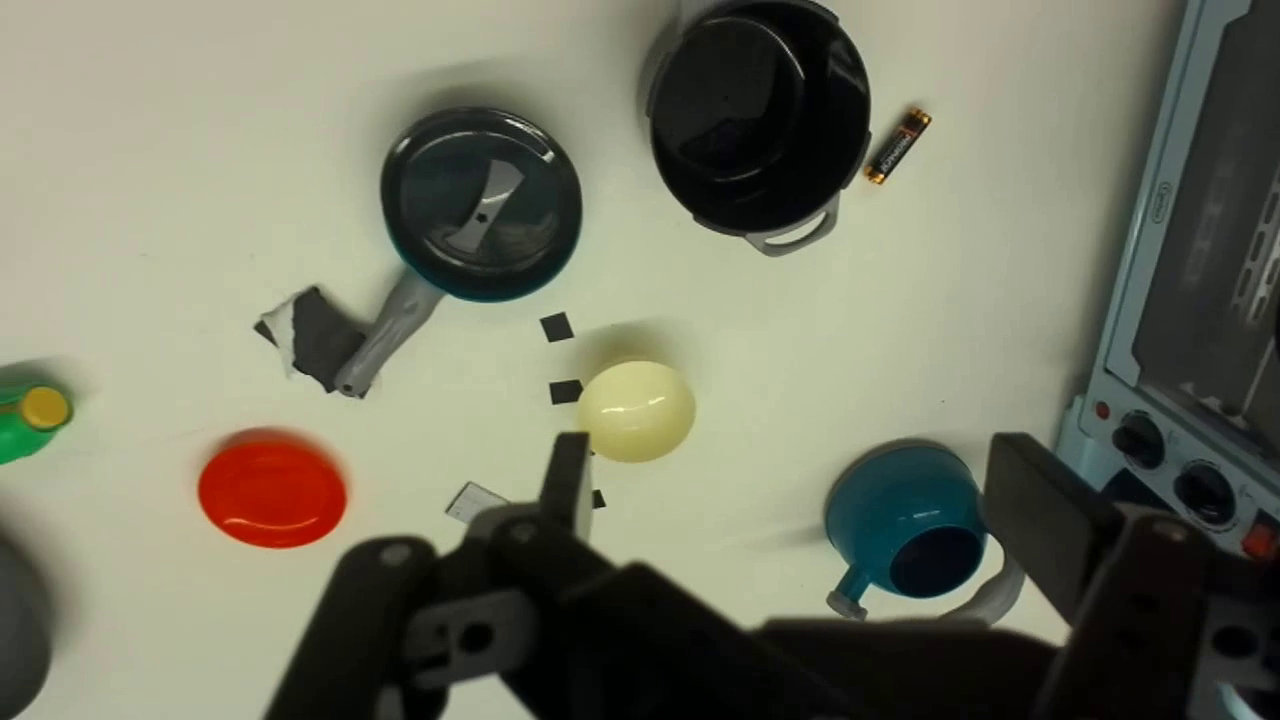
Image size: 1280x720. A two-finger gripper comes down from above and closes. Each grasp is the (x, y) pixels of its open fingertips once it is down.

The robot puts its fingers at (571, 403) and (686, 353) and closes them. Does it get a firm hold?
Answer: Yes

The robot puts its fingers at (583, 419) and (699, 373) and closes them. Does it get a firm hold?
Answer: Yes

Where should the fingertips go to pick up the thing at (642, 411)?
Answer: [[573, 408], [696, 378]]

